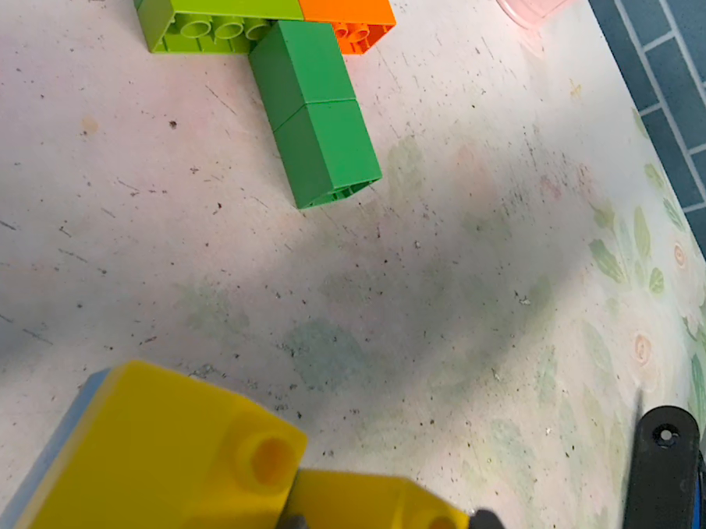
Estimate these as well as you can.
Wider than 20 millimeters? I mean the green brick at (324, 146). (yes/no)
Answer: Yes.
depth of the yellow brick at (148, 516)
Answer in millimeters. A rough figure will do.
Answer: About 75 millimeters.
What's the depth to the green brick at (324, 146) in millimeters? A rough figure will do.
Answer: About 240 millimeters.
